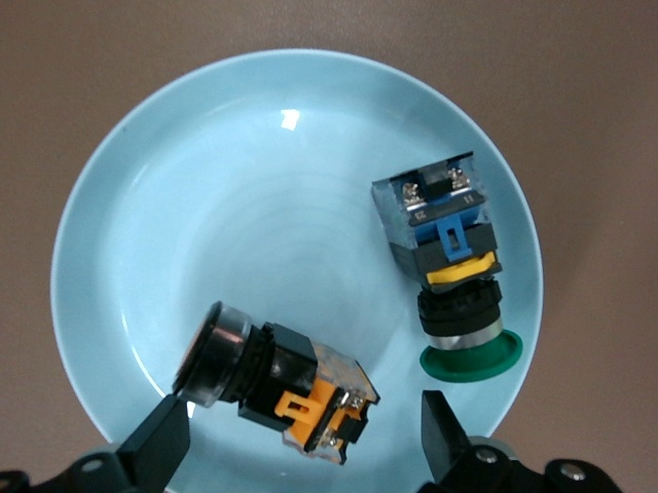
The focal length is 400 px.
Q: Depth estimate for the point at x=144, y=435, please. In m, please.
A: 0.119
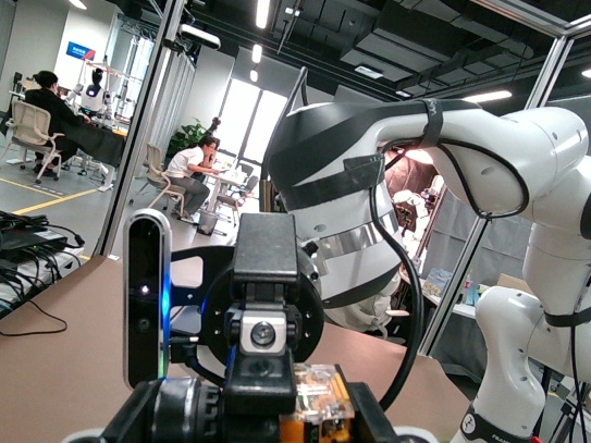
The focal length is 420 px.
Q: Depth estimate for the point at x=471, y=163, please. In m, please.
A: 0.487
